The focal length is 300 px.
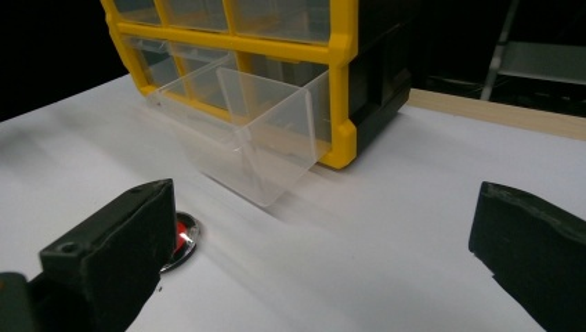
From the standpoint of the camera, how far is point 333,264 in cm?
22.0

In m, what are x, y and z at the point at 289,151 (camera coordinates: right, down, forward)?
(-0.002, -0.011, 0.241)

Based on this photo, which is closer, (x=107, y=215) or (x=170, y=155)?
(x=107, y=215)

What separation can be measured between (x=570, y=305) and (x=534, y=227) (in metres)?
0.015

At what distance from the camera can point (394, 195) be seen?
267 mm

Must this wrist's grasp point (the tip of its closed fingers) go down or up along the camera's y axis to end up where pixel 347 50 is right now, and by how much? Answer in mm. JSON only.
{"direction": "up", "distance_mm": 92}

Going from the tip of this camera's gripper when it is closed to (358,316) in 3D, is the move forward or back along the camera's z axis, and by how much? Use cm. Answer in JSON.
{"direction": "forward", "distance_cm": 7.7}

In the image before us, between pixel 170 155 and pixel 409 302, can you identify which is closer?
pixel 409 302

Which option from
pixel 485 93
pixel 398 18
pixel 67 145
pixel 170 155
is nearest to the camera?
pixel 398 18

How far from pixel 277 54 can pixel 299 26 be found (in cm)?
3.4

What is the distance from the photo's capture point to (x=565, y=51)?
1.192 m

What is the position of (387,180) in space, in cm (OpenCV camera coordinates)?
(9.0, 1.4, 28.3)

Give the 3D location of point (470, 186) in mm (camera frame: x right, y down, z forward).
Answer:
(158, 18, 265)

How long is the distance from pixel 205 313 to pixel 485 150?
0.968 feet

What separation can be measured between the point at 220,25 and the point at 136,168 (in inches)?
7.38

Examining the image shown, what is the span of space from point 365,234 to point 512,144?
0.632 feet

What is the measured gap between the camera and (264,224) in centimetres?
25.8

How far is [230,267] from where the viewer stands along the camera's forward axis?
9.02 inches

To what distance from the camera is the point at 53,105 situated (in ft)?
1.772

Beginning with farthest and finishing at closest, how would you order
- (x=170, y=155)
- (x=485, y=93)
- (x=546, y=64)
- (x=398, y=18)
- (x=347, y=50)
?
(x=485, y=93) > (x=546, y=64) > (x=170, y=155) > (x=398, y=18) > (x=347, y=50)

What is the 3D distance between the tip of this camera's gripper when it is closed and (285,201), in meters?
0.168

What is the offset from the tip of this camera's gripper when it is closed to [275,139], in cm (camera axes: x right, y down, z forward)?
(-2.1, -2.6, 10.9)

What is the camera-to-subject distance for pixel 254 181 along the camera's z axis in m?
0.229

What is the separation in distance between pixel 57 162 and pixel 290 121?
34.1 cm

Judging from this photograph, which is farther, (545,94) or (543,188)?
(545,94)

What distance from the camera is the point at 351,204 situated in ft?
0.871

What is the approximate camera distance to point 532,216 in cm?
6.2
